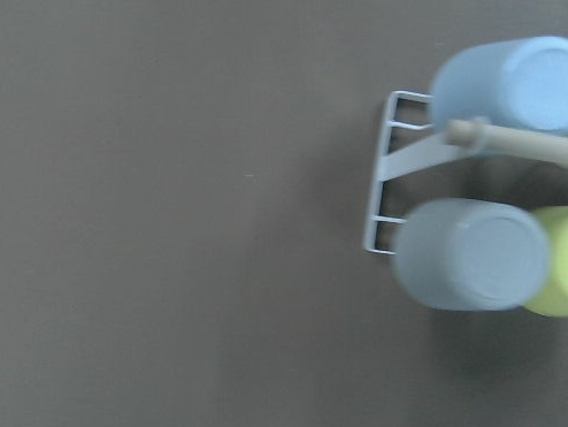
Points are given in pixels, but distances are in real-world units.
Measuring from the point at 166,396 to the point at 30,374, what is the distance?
4.18 inches

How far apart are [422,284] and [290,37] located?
24.3cm

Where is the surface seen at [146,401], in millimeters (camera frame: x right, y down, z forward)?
(-108, 147, 416)

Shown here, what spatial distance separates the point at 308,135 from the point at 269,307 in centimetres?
14.5

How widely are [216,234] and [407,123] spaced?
18.3cm

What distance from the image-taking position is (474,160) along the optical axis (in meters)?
0.461

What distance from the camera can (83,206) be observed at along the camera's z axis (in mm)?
418

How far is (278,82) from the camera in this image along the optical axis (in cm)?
44.3

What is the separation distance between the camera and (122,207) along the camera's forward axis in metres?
0.422

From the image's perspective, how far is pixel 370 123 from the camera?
0.449 meters

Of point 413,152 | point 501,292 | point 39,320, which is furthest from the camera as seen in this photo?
point 39,320

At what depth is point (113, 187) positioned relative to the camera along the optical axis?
1.385 ft

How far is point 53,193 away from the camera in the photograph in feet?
1.364

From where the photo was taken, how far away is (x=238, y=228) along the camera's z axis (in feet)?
1.422

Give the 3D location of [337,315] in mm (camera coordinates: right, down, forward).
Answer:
(44, 84, 440)

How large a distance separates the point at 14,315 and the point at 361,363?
278mm

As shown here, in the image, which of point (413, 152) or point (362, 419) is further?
point (362, 419)

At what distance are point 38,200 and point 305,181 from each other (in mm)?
213

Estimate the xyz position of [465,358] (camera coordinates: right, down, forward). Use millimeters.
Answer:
(150, 121, 451)

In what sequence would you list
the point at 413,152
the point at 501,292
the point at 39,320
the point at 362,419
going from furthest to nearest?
the point at 362,419 > the point at 39,320 > the point at 413,152 > the point at 501,292

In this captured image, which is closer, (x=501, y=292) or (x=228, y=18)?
(x=501, y=292)

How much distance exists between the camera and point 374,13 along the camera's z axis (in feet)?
1.499
